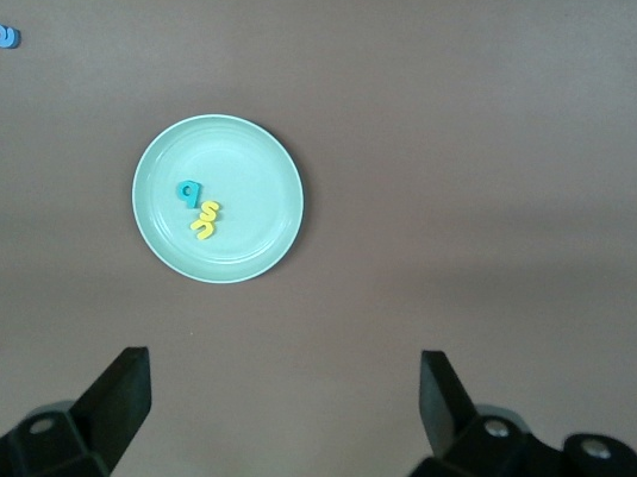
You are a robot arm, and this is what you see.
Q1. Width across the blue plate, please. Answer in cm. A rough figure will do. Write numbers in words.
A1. twenty centimetres

